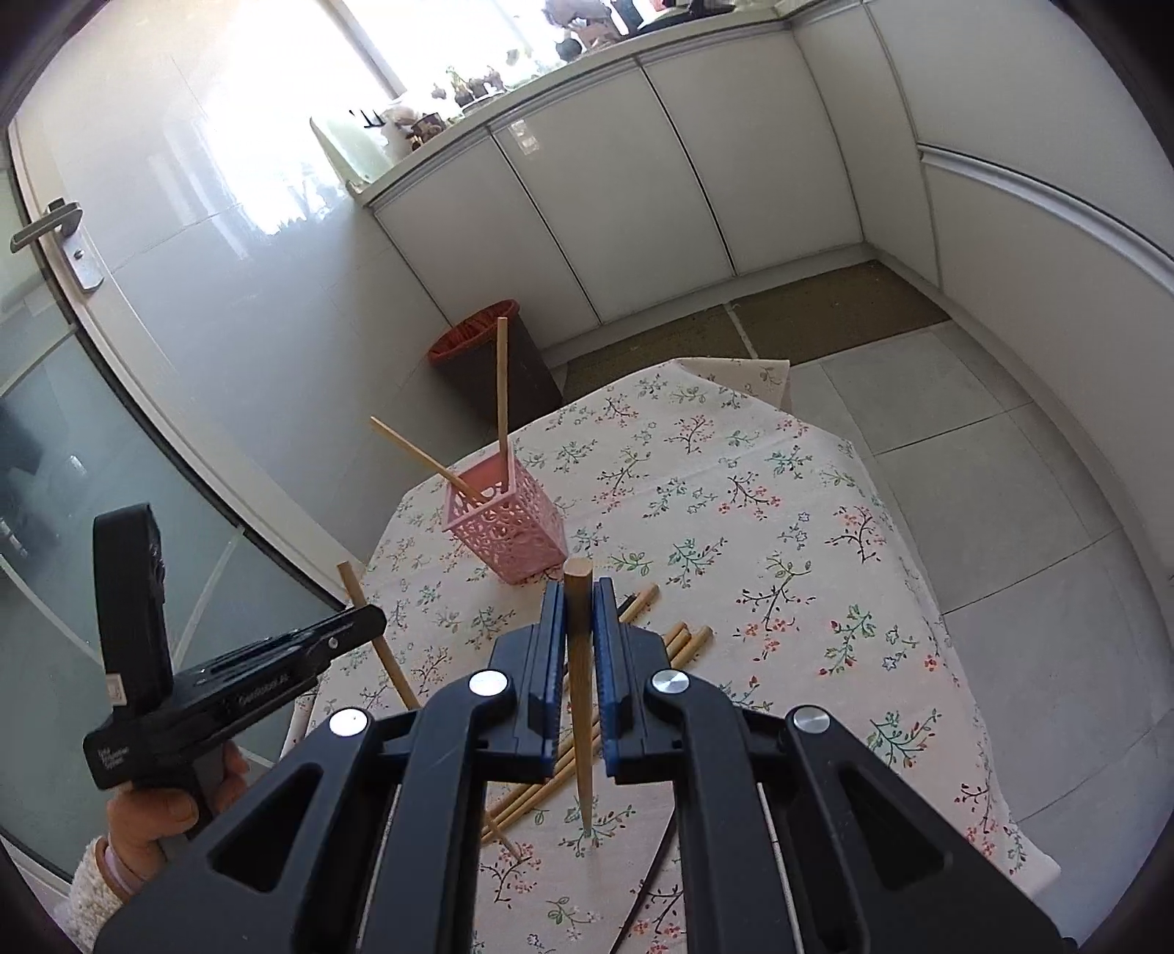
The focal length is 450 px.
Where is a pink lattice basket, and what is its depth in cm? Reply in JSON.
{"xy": [515, 531], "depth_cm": 39.2}
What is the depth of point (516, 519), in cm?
38.2
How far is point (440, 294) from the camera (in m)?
1.167
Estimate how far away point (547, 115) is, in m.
0.800
